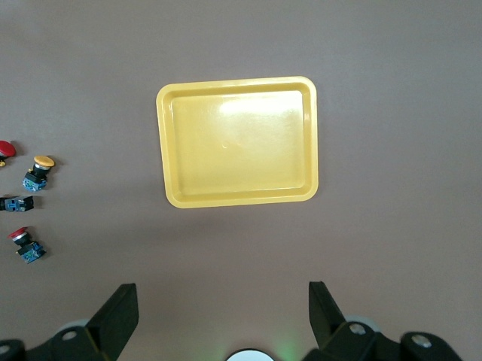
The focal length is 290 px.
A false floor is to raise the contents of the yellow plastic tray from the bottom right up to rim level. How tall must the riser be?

23 mm

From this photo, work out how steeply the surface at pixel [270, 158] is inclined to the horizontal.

0°

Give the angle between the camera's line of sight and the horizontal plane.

80°

